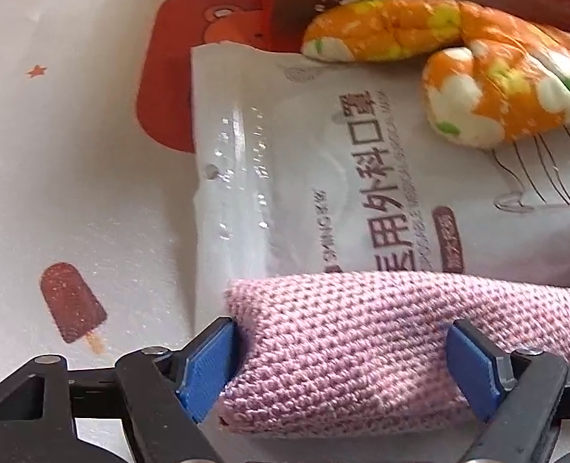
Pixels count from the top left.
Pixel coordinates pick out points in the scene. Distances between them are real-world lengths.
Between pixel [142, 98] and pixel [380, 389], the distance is 20.1 cm.
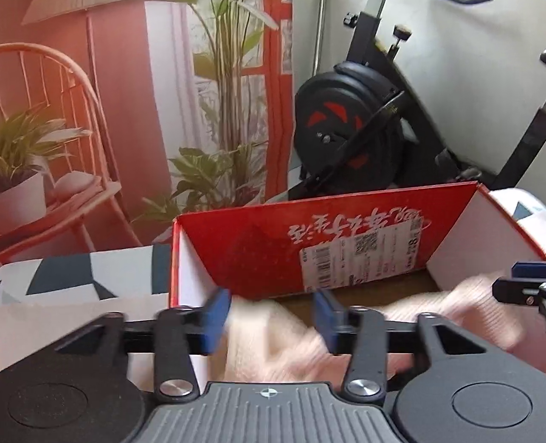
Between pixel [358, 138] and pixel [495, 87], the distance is 53.1 cm.
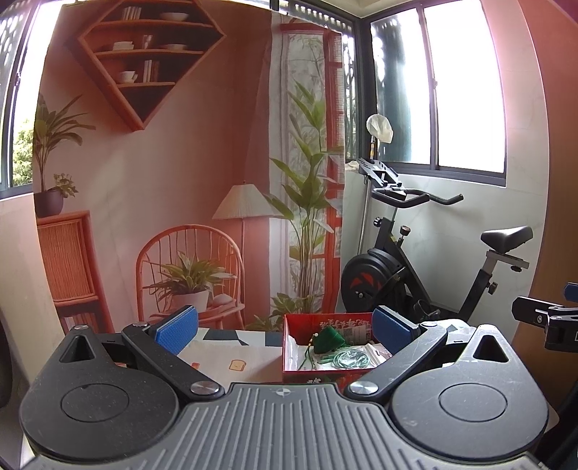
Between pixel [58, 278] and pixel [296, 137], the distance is 103.4 cm.
